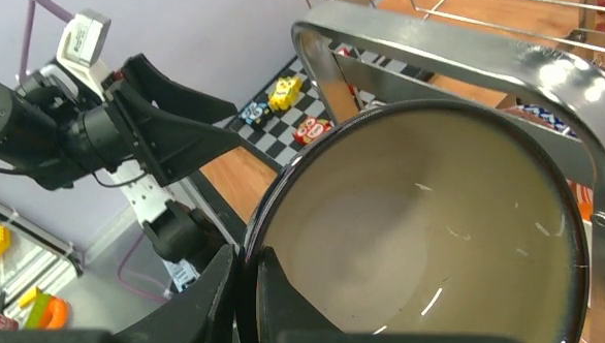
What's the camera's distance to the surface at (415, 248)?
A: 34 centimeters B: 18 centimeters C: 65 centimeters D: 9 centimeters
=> B
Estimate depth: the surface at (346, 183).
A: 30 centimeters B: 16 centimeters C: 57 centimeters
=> B
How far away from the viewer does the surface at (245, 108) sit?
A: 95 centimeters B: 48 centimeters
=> A
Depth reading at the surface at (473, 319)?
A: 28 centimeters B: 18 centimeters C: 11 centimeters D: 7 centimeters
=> B
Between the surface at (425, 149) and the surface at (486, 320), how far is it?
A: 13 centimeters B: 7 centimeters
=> B
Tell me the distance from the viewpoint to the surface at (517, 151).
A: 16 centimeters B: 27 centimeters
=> A
